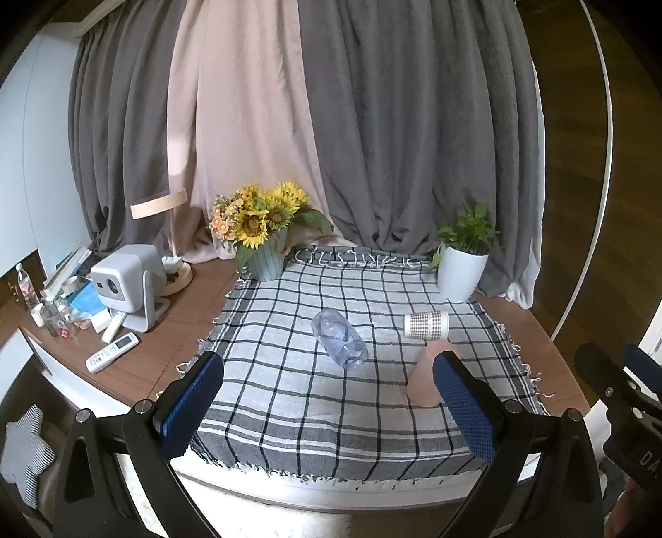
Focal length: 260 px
Locate a patterned paper cup and estimate the distance from the camera (centimeters). (426, 325), 49.7 centimetres
At which pixel can you see the pink cup, and how far away, in centimeters? (422, 379), 36.3 centimetres
camera to the sunflower vase at (265, 236) distance pls
Measure in centimeters. 56.6
